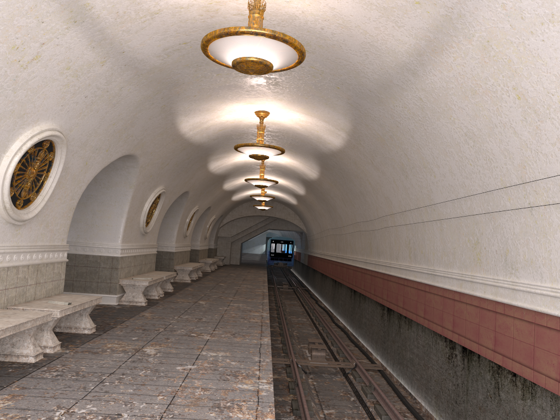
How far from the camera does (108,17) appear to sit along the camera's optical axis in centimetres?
479

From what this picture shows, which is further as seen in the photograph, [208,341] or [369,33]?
[208,341]

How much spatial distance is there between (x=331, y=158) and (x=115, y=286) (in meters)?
5.54

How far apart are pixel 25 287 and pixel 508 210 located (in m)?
5.74

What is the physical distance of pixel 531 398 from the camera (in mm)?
4793

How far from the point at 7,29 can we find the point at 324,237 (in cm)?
1784

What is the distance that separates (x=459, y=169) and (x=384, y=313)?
5512 millimetres

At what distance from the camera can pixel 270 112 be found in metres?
9.54

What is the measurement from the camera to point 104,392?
4.38m

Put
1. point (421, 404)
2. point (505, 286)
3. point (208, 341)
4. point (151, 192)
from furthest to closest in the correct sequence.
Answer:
point (151, 192), point (421, 404), point (208, 341), point (505, 286)

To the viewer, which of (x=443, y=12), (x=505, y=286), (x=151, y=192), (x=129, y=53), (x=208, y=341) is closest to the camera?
(x=443, y=12)

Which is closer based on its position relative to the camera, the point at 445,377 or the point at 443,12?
the point at 443,12

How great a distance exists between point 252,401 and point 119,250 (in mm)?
6359

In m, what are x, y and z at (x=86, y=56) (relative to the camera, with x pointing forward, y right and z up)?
(5.14, -2.06, 1.63)

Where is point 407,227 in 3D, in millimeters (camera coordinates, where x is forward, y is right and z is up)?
(8753, 2295, -321)

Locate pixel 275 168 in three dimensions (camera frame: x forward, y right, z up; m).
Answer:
(16.30, -0.14, 1.41)

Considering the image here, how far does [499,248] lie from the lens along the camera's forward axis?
5.39 m

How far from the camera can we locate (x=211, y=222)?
23184 millimetres

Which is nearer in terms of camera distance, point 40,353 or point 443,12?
point 443,12

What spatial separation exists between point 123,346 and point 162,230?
9959 millimetres

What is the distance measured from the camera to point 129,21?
502 centimetres

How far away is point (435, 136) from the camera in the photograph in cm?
610

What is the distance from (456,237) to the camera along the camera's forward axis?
654 centimetres
